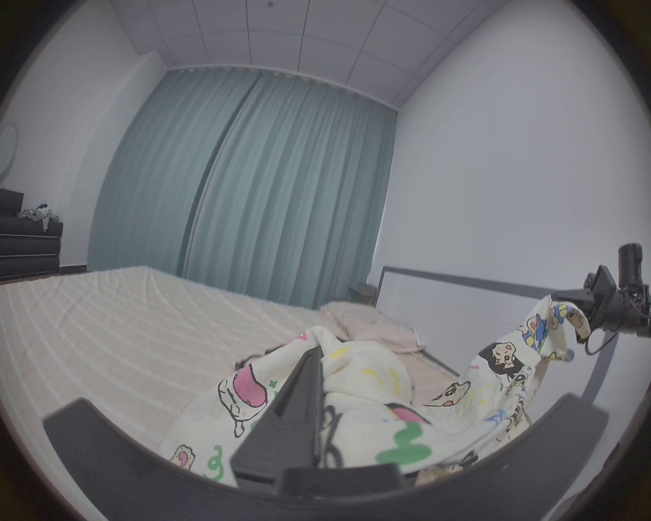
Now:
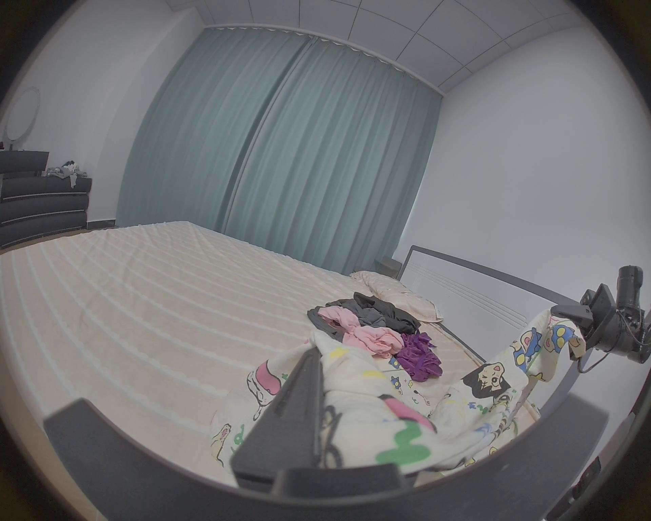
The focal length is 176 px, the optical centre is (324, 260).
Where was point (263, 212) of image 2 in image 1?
[223, 251]
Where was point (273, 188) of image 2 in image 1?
[231, 225]
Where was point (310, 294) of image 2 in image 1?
[254, 339]
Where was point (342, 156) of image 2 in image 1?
[299, 184]
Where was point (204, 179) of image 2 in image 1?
[164, 221]
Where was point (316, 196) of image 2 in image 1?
[275, 228]
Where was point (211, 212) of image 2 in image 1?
[172, 254]
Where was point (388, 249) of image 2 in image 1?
[361, 273]
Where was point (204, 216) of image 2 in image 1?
[166, 259]
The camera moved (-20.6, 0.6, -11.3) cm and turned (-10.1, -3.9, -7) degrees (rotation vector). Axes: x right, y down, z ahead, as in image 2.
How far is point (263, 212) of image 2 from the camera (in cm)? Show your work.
Match in image 1: (223, 251)
Lens distortion: too large to triangulate
Depth ≈ 156.0 cm
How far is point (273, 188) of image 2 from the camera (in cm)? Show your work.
Match in image 1: (231, 225)
Lens distortion: too large to triangulate
Depth ≈ 152.3 cm
